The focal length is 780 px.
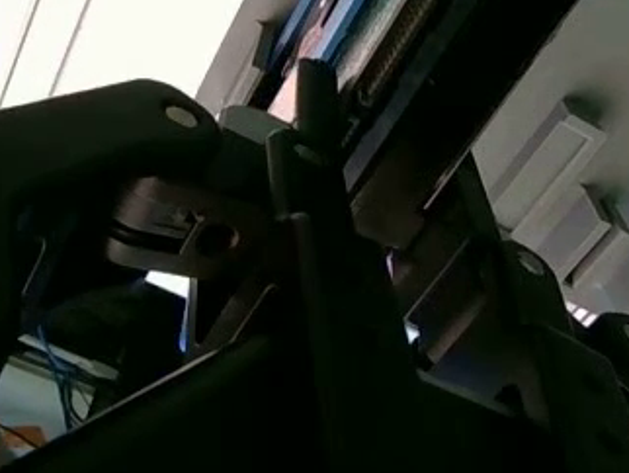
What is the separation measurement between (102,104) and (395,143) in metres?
0.05

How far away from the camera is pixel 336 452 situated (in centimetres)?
7.0

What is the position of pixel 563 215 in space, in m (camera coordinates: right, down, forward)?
(0.096, -0.008, 0.299)

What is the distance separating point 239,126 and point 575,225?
196 mm

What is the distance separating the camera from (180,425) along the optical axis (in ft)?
0.24

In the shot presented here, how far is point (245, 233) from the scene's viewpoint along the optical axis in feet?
0.38

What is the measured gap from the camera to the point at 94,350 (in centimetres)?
127.8

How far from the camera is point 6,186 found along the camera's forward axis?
0.08 metres

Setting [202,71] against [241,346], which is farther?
[202,71]

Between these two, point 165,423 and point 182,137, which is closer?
point 165,423

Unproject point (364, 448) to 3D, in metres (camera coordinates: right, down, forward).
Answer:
(0.005, 0.019, 0.071)

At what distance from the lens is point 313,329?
0.08 meters

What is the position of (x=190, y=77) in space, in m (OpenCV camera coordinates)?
(-0.046, -0.059, 0.285)

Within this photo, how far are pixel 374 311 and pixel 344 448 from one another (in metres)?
0.02

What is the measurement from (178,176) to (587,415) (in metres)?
0.06

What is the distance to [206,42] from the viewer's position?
277mm

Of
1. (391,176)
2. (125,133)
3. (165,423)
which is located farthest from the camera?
(391,176)

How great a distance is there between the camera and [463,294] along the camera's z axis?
0.412 ft

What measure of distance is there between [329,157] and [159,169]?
0.086 ft

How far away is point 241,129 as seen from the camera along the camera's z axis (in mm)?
128

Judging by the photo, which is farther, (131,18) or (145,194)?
(131,18)

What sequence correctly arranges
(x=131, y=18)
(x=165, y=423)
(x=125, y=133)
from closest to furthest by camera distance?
(x=165, y=423) → (x=125, y=133) → (x=131, y=18)

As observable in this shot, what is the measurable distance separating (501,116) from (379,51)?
0.17 m
